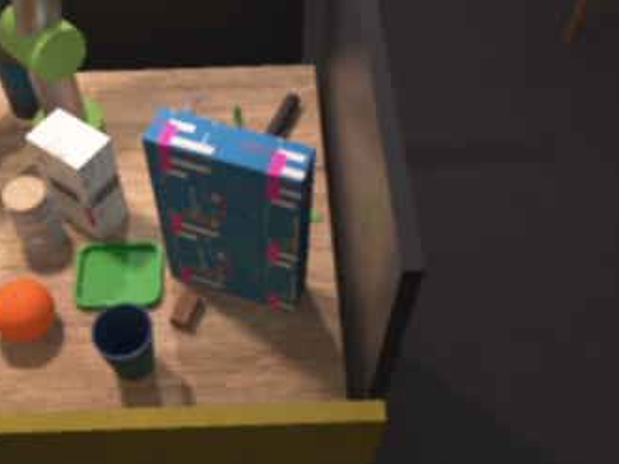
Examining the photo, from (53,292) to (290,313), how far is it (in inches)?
12.88

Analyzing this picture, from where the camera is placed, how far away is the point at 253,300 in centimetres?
102.9

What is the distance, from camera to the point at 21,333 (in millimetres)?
941

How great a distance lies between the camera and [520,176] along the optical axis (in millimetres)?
2184

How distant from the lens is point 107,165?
0.995 metres

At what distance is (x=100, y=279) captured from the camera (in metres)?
1.038

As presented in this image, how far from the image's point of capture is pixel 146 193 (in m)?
1.126

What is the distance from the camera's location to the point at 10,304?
36.73 inches

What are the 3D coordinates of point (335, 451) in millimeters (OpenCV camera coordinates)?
(27, 231, 814)

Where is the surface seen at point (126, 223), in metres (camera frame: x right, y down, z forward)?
(-0.268, -0.012, 1.095)

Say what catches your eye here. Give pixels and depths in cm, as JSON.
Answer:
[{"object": "tray", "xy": [118, 274], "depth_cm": 104.4}, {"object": "jar", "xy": [32, 214], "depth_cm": 98.7}, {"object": "box", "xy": [232, 206], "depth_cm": 85.9}]

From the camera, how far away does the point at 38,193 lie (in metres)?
0.986
